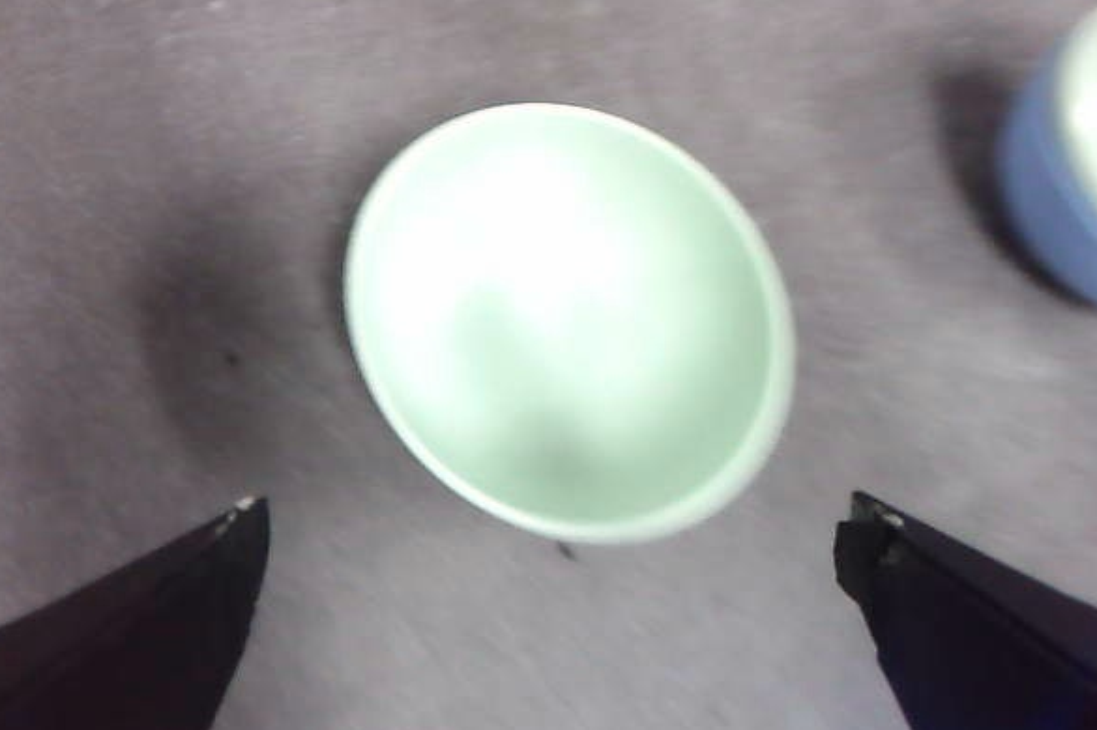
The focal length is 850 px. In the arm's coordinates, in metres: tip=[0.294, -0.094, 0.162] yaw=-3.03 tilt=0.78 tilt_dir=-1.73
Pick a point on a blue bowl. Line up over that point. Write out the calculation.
Blue bowl: at (1054, 204)
Spot straight below the gripper: (438, 616)
Offset right in the picture ≈ 0.235 m
Offset up in the picture ≈ 0.160 m
Picture right, in the arm's axes = (cos(yaw), sin(yaw)) = (cos(-3.03), sin(-3.03)) = (-0.994, -0.111)
Picture up, in the arm's axes = (-sin(yaw), cos(yaw)) = (0.111, -0.994)
Move = offset right × picture right + offset up × picture up = 0.235 × (-0.994, -0.111) + 0.160 × (0.111, -0.994) = (-0.216, -0.185) m
New position = tip + move = (0.294, -0.094) + (-0.216, -0.185) = (0.078, -0.279) m
Length of the move = √((-0.216)² + (-0.185)²) = 0.284 m
Lined up before the move (within 0.02 m)? 0.284 ≥ 0.02, so no
